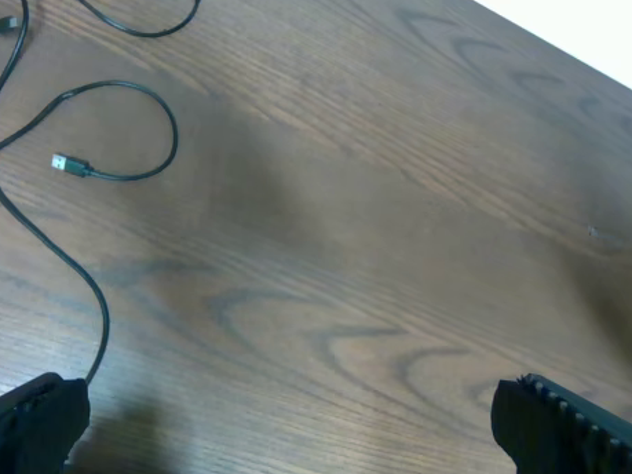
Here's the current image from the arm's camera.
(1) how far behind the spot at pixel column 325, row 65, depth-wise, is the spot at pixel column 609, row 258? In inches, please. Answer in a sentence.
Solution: The depth gap between the spot at pixel column 325, row 65 and the farther spot at pixel column 609, row 258 is 3.8 inches.
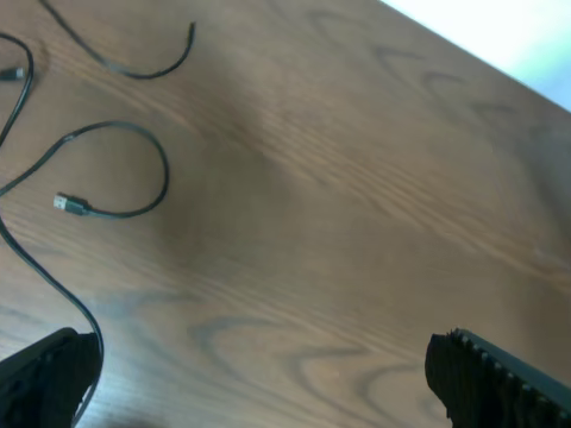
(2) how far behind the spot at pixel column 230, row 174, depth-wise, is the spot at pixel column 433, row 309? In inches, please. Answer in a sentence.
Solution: The depth gap between the spot at pixel column 230, row 174 and the farther spot at pixel column 433, row 309 is 2.7 inches.
